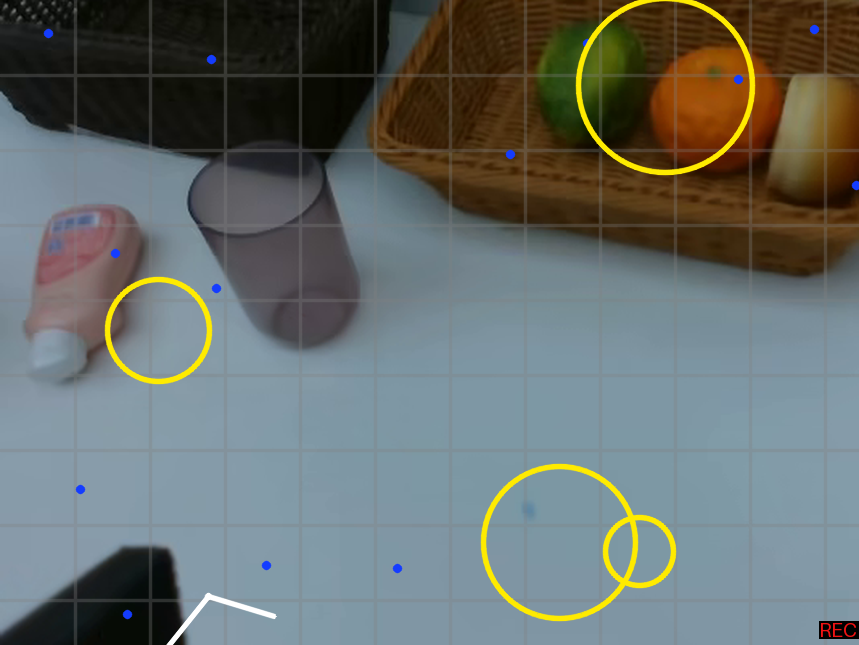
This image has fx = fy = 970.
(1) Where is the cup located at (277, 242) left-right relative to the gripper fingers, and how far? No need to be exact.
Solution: About 4 in to the left, I think.
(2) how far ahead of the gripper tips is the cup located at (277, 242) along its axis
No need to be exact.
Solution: 12 in ahead.
